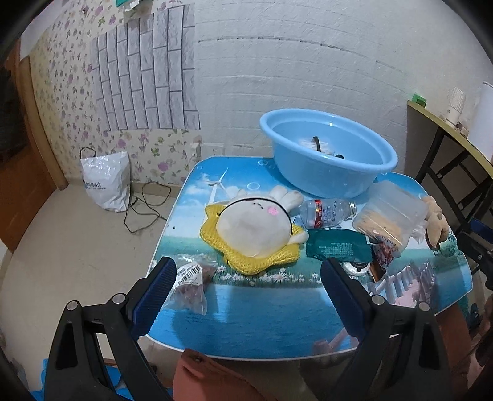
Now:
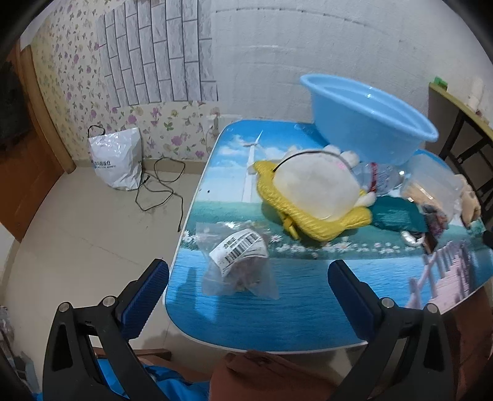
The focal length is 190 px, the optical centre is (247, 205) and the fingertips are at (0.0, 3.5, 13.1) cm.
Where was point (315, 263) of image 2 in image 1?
[250, 290]
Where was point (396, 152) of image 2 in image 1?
[350, 185]
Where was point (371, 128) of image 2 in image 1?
[320, 167]
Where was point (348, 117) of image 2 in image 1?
[298, 159]
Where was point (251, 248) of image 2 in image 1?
[193, 277]
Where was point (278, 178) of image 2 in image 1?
[217, 223]
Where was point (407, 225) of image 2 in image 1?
[349, 256]
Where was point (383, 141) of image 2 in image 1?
[334, 177]
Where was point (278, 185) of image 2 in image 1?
[218, 228]
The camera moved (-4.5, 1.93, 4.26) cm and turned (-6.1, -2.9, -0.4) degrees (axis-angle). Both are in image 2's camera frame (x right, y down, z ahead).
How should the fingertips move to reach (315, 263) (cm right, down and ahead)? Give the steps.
In image 1: (250, 290)
Lens distortion: too large to triangulate
Depth by eye ≈ 15.0 cm
Right of the camera ≈ 5.8 cm
Down from the camera ≈ 4.9 cm
Offset = (right, down, depth) - fingertips = (5.8, 4.9, 15.0) - (0.0, 3.5, 13.1) = (5.8, 1.4, 1.9) cm
If I closed now, would that point be between the fingertips? no
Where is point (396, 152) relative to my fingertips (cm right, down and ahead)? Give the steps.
In image 1: (350, 185)
Lens distortion: too large to triangulate
Depth by eye ≈ 19.2 cm
Right of the camera ≈ 20.4 cm
Down from the camera ≈ -7.3 cm
Offset = (right, down, depth) - fingertips = (20.4, -7.3, 19.2) - (0.0, 3.5, 13.1) = (20.4, -10.8, 6.1) cm
If I closed now, would that point be between the fingertips? no
